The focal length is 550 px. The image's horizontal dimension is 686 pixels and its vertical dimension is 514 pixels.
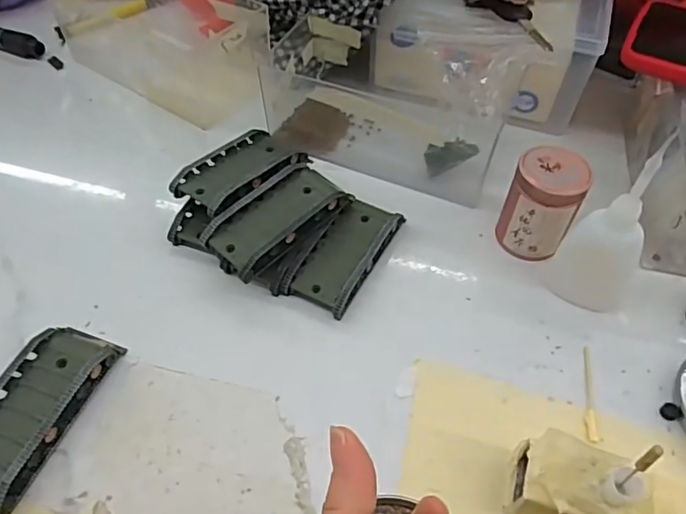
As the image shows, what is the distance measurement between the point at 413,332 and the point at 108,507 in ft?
0.62

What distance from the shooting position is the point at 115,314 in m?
0.35

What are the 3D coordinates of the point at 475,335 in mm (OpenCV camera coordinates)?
(81, 48, 340)

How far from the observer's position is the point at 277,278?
0.35 meters

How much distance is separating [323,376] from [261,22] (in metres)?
0.30

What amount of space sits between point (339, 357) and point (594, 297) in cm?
15.7

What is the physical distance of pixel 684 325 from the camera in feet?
1.12

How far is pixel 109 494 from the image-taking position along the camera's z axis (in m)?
0.28

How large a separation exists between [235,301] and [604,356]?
22.9 centimetres

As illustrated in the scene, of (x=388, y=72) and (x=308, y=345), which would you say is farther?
(x=388, y=72)

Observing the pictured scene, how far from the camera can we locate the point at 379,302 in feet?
1.16

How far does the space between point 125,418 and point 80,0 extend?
39.4 cm

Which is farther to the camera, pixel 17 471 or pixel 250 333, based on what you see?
pixel 250 333

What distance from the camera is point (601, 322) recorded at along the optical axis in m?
0.35

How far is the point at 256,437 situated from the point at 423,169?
0.24 m

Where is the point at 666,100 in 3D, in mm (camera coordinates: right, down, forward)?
(224, -109, 383)

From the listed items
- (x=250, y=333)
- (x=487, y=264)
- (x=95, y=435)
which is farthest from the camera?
(x=487, y=264)

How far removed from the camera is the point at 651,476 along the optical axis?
25.3cm

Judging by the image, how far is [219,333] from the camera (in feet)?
1.11

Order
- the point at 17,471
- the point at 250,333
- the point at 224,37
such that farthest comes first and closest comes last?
the point at 224,37
the point at 250,333
the point at 17,471

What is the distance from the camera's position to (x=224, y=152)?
15.54 inches

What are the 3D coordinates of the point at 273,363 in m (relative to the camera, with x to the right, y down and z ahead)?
(-0.041, 0.063, 0.326)

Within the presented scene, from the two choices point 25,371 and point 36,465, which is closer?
point 36,465
